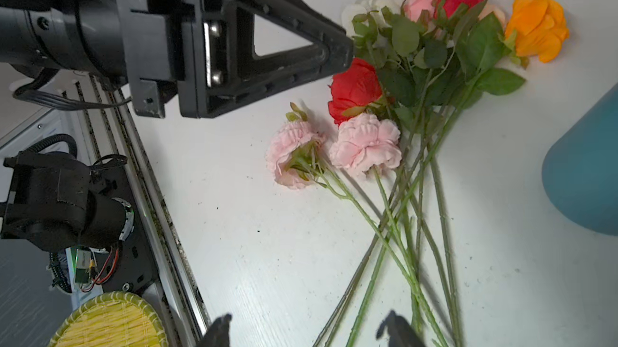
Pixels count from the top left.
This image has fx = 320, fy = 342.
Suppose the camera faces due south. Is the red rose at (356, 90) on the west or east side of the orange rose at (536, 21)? east
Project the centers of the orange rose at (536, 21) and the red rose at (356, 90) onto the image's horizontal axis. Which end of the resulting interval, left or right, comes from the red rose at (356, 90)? left
